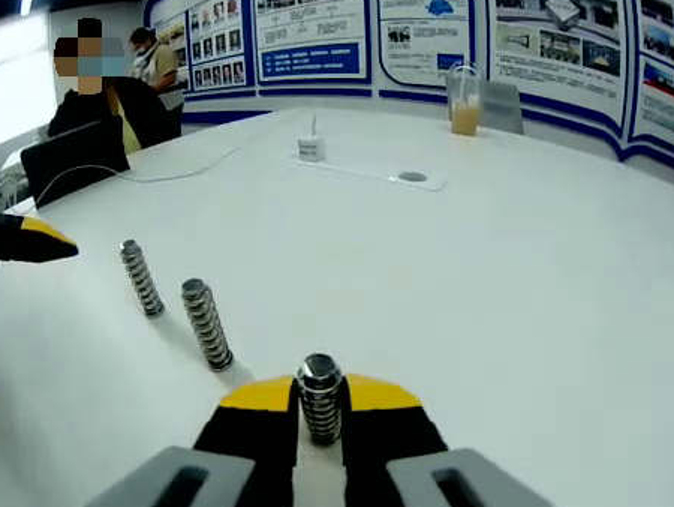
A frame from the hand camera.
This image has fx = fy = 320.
Q1. What's the camera depth reading for point (x=295, y=11)?
1. 2.02 meters
2. 4.38 meters
A1. 1

Q2. hey which is further back, point (x=316, y=371) or point (x=484, y=3)
1. point (x=484, y=3)
2. point (x=316, y=371)
A2. 1

Q3. Check the photo: how much farther is point (x=220, y=107) than point (x=397, y=290)?
1. 7.43 meters
2. 4.61 meters
3. 2.86 meters
A3. 3

Q4. what is distance of point (x=364, y=32) to the camera
1. 1.86 meters
2. 0.92 meters
A4. 1

